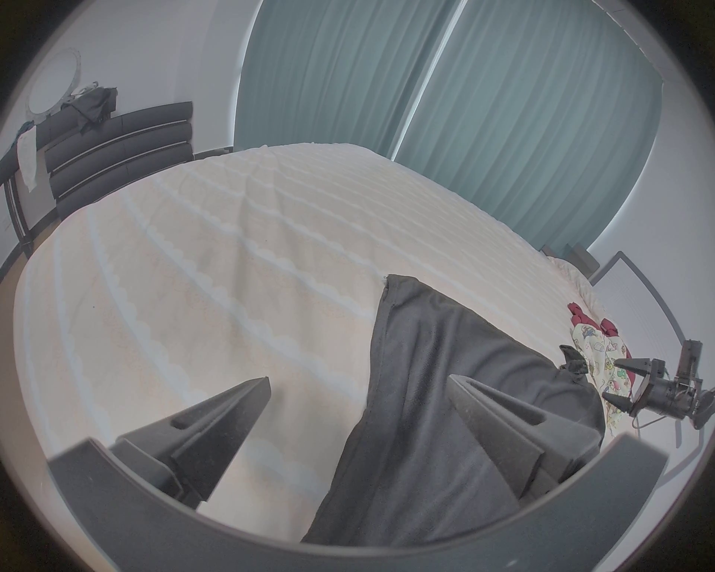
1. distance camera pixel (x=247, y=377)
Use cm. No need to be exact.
13 centimetres.
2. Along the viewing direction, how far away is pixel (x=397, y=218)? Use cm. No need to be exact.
41 centimetres.
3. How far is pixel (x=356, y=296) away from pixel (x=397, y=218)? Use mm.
261 millimetres.
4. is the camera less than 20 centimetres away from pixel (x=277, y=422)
Yep.
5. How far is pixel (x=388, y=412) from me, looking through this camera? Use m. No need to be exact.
0.14 metres.
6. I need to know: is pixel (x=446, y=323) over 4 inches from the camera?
Yep.
